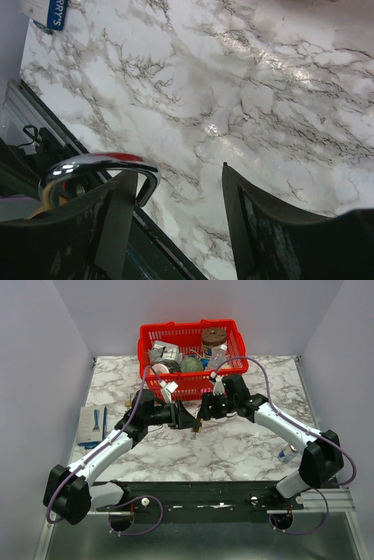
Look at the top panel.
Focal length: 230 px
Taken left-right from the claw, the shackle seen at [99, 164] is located 3 centimetres left.
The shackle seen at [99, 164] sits 10 centimetres from the camera.
